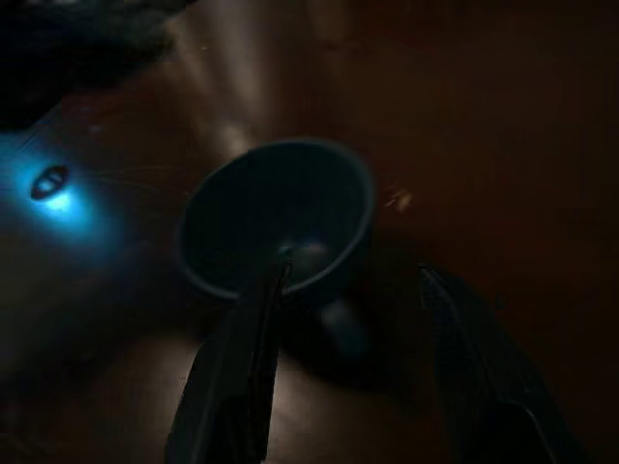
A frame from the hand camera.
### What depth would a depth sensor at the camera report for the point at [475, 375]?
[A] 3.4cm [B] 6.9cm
[B]

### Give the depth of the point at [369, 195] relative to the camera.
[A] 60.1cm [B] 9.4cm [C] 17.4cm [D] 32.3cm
[C]

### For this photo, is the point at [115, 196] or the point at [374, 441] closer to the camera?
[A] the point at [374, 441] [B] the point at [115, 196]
[A]

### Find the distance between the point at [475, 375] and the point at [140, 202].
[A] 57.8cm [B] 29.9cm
[B]

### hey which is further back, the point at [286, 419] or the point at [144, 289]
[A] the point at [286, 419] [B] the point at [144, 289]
[B]

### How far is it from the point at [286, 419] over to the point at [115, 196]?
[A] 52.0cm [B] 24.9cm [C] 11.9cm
[B]

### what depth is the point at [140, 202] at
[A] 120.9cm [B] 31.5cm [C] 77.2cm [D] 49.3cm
[B]

